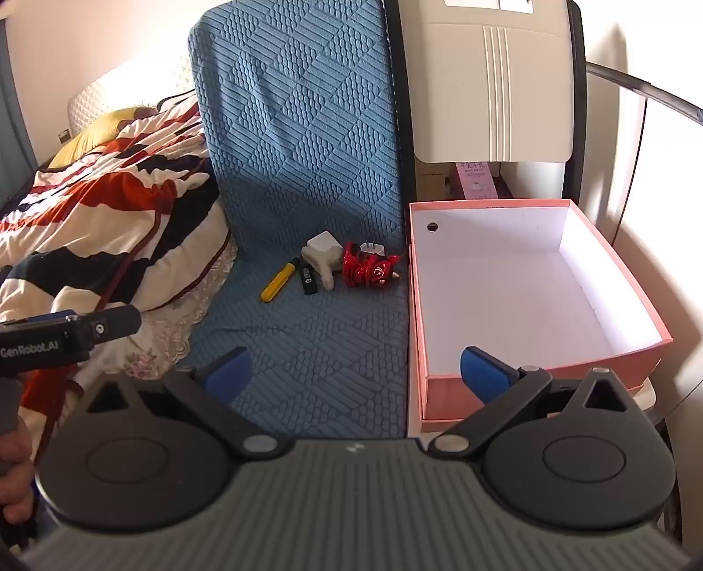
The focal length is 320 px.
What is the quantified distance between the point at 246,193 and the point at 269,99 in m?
0.189

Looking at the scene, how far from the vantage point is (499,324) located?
1.479 feet

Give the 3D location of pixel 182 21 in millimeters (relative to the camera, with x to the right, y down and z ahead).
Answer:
(-840, -1197, 1060)

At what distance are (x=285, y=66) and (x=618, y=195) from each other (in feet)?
2.187

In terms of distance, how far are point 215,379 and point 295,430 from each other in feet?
1.043

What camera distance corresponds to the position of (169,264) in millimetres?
471

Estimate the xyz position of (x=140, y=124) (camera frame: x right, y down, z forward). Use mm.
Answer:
(-903, -604, 1049)

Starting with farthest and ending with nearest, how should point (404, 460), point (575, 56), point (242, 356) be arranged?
point (575, 56)
point (242, 356)
point (404, 460)

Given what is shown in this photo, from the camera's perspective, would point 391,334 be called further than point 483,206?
No

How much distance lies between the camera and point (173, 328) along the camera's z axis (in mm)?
470

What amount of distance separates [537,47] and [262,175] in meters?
0.540

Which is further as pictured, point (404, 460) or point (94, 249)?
point (94, 249)

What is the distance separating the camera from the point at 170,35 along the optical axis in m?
1.101

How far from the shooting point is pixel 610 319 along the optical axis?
371mm

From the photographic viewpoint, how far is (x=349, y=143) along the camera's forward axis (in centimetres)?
51.4

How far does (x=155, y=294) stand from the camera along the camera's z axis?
43.0 cm

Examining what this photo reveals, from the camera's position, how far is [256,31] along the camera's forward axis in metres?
0.419

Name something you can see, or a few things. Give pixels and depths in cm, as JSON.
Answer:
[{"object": "red toy", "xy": [367, 269], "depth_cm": 51.9}, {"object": "empty pink box", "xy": [527, 281], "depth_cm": 50.6}, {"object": "blue quilted mat", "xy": [307, 185], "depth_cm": 57.4}]
